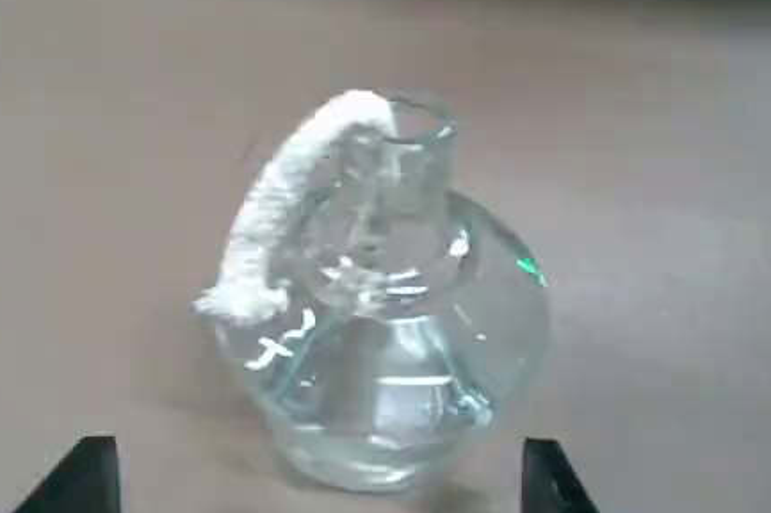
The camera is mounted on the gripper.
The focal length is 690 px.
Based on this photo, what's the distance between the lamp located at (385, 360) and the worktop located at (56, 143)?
18.9 cm
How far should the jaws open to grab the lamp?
7.5 cm
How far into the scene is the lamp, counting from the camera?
16.0 cm
